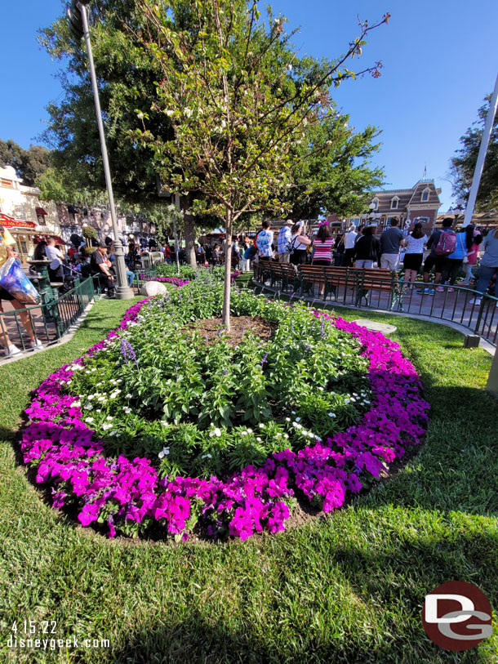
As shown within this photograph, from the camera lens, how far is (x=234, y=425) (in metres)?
2.78

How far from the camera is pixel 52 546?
1799mm

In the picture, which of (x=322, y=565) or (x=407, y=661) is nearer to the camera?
(x=407, y=661)

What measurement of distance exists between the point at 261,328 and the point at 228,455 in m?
2.83

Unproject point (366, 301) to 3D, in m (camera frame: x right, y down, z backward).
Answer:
(3.05, -0.79, -7.55)

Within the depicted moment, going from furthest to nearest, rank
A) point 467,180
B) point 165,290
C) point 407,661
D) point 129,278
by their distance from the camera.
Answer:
point 467,180, point 129,278, point 165,290, point 407,661

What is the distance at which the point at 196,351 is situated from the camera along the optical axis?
3441 mm

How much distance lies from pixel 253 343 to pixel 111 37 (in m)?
11.7

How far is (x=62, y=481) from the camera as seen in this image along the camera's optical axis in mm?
2195

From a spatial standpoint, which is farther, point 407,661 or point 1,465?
point 1,465

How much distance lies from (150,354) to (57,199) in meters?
42.6

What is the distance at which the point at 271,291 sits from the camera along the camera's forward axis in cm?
940

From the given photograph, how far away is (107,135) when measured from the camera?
32.4 ft

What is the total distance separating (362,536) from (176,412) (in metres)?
1.67

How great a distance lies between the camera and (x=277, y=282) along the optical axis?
33.2 ft

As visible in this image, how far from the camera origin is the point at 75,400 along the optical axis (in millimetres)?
3119

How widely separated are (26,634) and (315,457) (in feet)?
6.12

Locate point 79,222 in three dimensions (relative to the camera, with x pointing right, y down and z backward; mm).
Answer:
(-24830, -16035, -42531)

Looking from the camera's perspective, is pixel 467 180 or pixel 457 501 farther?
pixel 467 180

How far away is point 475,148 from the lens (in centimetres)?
2006

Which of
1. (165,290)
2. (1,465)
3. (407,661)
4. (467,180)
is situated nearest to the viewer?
(407,661)

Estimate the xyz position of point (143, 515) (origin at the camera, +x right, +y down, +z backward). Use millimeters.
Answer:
(-687, 1193, -1885)

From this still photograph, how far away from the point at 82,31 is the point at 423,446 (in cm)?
1161
